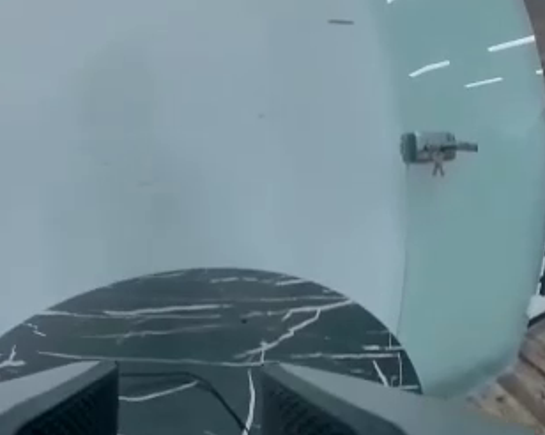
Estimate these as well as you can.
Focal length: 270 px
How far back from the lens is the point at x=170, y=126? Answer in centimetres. Close to 71.9 centimetres.
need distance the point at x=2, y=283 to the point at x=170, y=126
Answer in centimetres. Best guess: 85.2 centimetres.
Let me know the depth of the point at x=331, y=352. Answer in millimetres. Maybe 407 millimetres.
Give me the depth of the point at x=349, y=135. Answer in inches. That's 32.8 inches.
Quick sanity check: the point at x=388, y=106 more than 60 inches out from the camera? No.
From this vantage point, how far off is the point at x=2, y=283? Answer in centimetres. 63.0 centimetres.
